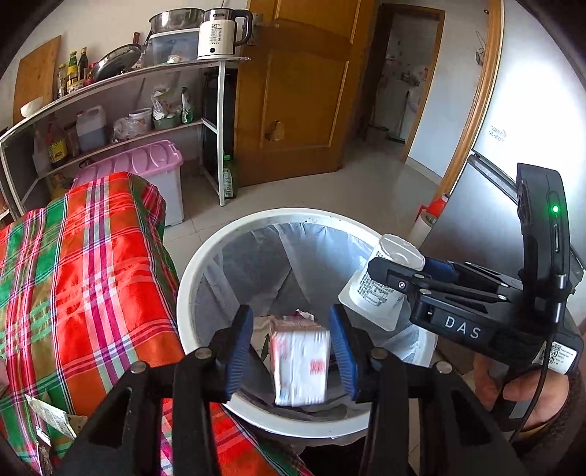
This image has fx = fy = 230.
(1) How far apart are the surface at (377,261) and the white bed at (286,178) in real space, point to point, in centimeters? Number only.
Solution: No white bed visible
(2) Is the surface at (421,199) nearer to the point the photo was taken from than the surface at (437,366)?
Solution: No
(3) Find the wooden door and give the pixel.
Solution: (296,98)
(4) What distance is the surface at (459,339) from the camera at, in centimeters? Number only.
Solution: 8.3
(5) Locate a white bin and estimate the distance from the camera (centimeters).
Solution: (205,264), 20.7 cm
